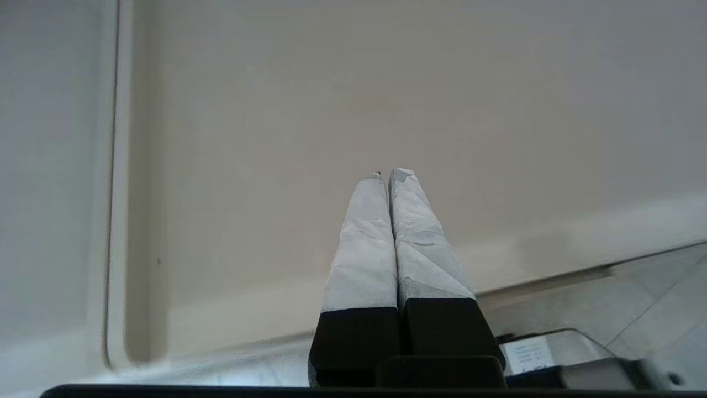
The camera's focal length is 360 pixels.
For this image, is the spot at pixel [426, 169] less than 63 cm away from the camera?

yes

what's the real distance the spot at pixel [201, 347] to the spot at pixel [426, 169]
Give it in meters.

approx. 0.240 m

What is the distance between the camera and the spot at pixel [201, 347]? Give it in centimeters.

approx. 28.5 cm

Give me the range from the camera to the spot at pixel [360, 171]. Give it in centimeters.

approx. 32.5 cm

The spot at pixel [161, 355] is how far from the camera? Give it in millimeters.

approx. 289 mm

